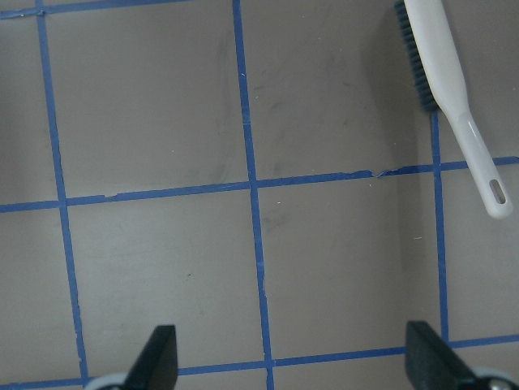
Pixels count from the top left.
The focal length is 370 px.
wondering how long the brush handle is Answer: Around 12.2 centimeters
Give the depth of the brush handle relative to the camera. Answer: Around 40.7 centimeters
